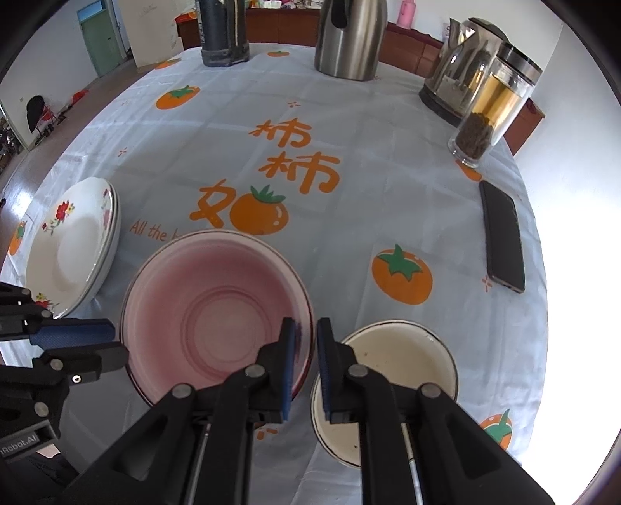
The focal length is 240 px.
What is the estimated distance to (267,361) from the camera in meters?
0.088

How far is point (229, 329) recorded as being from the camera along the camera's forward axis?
16.2cm

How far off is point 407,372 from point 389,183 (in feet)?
0.651

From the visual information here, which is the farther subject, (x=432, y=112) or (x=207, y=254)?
(x=432, y=112)

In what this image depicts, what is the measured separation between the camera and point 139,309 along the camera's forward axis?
0.126 m

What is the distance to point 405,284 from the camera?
0.204m

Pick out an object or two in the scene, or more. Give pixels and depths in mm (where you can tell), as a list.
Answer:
- dark flask (223, 30)
- glass tea bottle (493, 104)
- small cream bowl (403, 368): 166 mm
- steel flask (349, 35)
- electric kettle (458, 65)
- black phone (502, 235): 229 mm

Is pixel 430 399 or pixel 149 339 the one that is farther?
pixel 149 339

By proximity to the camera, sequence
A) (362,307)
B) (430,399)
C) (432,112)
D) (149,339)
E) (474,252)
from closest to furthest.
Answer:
(430,399) → (149,339) → (362,307) → (474,252) → (432,112)

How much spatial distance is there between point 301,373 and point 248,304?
6.9 cm

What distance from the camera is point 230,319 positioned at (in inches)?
6.47

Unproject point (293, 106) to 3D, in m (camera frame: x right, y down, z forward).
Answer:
(-0.015, -0.239, 0.298)

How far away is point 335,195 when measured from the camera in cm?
23.4

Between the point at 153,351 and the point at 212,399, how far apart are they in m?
0.089

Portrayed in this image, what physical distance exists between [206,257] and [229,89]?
1.164ft

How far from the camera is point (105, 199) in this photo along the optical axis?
7.07 inches

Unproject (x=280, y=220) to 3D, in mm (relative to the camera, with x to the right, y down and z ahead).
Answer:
(-22, -43, 220)

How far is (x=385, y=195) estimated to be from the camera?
0.240m
